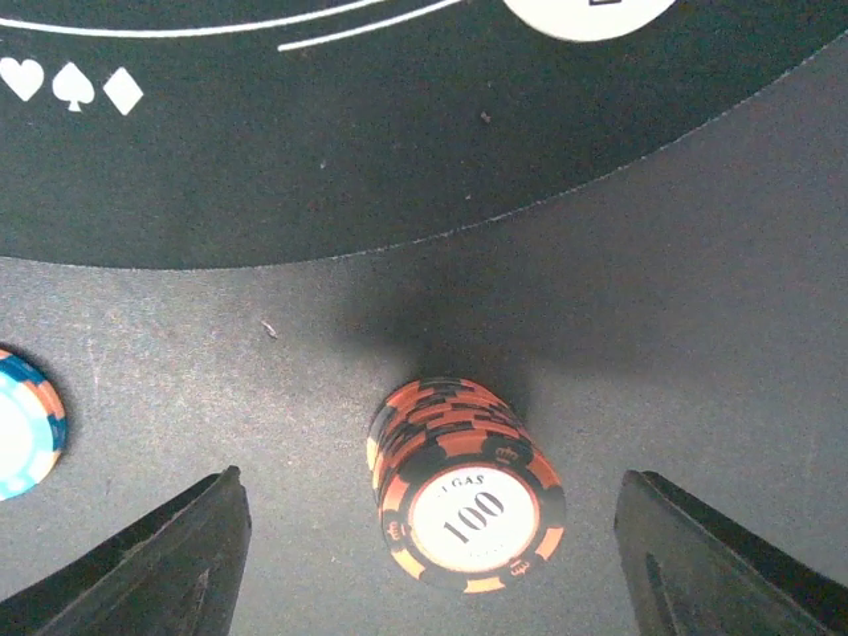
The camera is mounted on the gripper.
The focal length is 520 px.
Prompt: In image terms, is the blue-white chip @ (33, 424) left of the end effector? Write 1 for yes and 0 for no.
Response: 1

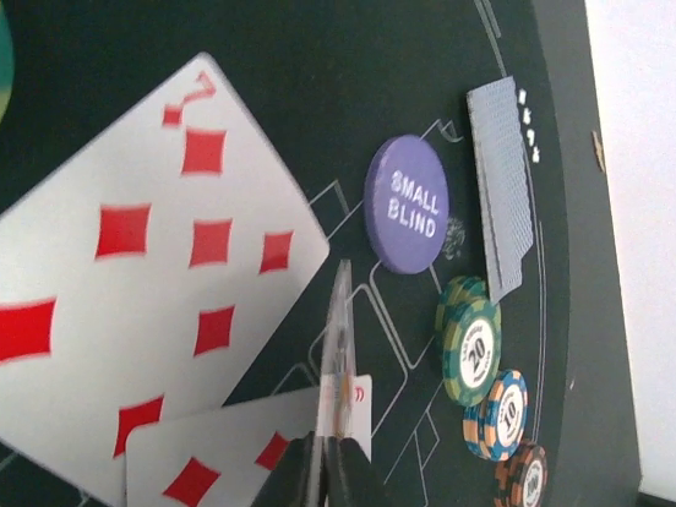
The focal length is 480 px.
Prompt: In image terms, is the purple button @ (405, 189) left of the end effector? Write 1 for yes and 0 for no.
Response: 0

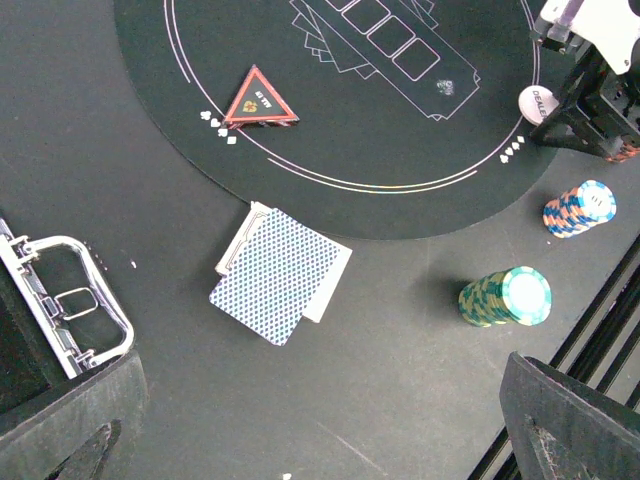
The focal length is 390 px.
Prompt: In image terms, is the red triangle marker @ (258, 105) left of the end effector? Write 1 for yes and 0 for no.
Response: 1

